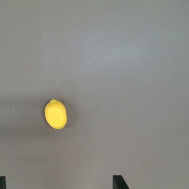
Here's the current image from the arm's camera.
Input: Grasp planning: width of the lemon located at (55,114)? (in millimetres)
Output: Roughly 65 mm.
